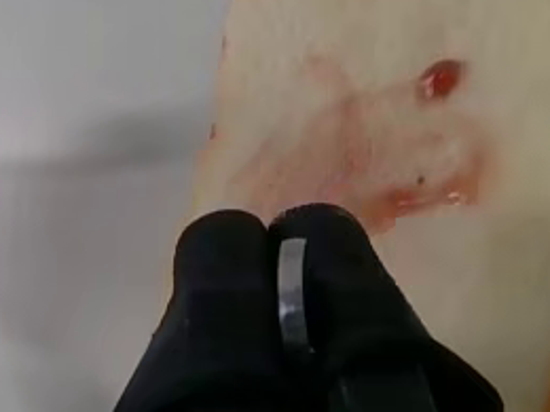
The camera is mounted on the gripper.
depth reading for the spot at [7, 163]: 35.4 cm
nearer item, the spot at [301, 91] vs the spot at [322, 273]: the spot at [322, 273]
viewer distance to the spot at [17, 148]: 34.8 cm
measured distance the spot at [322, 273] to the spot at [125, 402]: 2.3 cm
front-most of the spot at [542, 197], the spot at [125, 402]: the spot at [125, 402]
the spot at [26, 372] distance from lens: 29.2 cm
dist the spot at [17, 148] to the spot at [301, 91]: 19.7 cm
